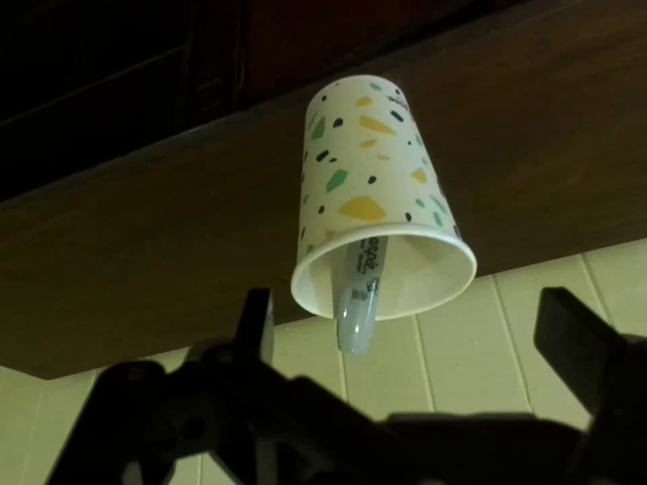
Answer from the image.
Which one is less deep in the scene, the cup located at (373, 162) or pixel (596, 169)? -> cup located at (373, 162)
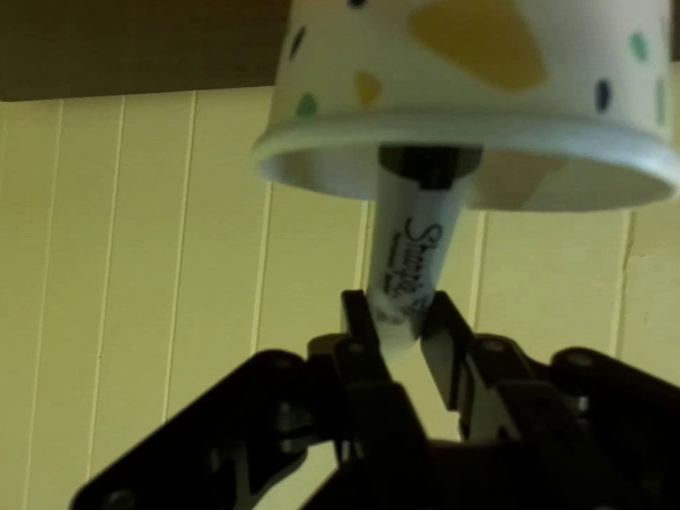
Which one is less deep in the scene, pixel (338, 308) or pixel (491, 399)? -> pixel (491, 399)
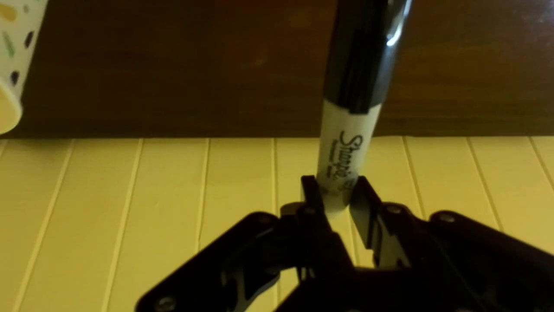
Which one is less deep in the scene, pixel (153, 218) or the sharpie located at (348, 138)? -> sharpie located at (348, 138)
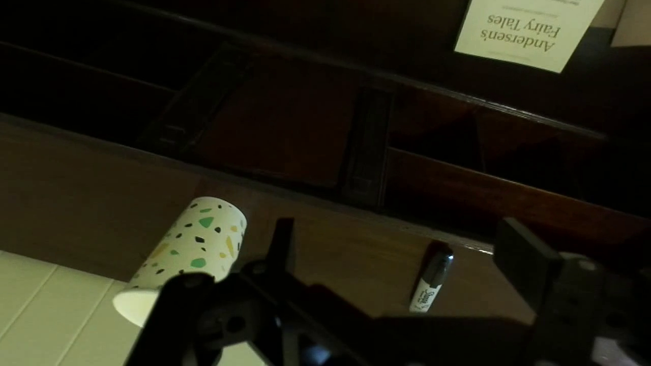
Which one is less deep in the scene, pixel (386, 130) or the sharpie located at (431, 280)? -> sharpie located at (431, 280)
